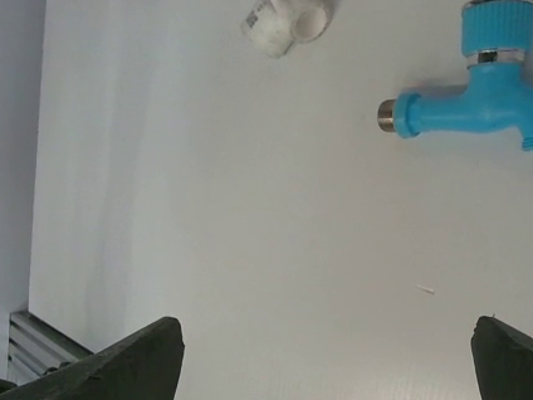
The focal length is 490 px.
If the camera were rotated 180 degrees about its viewing axis, would the faucet appear to the left of the gripper?
Yes

Which way in the image should the faucet be dragged so it ends up nearer the white fitting, right or left?
Left

